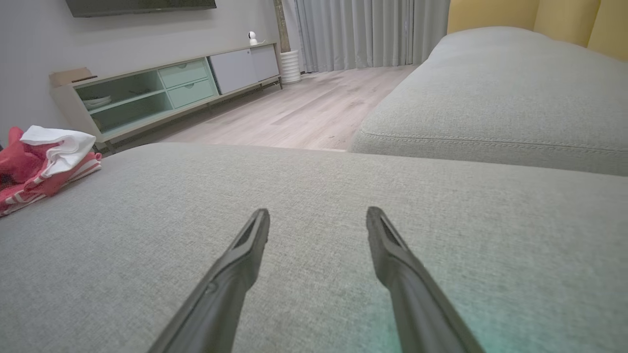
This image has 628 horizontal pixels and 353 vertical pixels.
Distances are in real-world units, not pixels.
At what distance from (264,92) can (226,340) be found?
312.2cm

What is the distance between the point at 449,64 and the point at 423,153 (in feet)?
1.433

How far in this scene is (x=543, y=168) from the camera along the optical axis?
0.192 m

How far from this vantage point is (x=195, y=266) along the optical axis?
13.9cm

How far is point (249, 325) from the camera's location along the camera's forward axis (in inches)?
4.08

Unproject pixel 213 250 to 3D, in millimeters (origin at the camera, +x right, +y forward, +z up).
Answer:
(-62, 148, -33)

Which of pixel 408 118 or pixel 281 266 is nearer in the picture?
pixel 281 266

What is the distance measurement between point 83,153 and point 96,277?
0.271 m

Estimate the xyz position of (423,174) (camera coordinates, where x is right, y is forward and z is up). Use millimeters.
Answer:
(88, 194, 18)

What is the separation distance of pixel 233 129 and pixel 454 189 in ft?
5.894

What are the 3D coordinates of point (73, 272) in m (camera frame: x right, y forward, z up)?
(-0.159, 0.153, -0.050)

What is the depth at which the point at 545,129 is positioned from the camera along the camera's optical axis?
0.305m

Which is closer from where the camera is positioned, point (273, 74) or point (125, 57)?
point (125, 57)

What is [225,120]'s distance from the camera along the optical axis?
199.3 cm

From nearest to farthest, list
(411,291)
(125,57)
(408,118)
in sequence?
(411,291) < (408,118) < (125,57)

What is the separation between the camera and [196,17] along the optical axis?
2.132 meters

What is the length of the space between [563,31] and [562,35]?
0.017 m

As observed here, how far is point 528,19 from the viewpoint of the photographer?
1.696 m

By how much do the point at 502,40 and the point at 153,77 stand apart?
6.828 ft

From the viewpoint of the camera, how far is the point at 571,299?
91 mm

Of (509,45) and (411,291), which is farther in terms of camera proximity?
(509,45)

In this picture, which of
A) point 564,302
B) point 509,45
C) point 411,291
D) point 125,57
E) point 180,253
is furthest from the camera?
point 125,57

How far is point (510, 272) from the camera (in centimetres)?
10.5
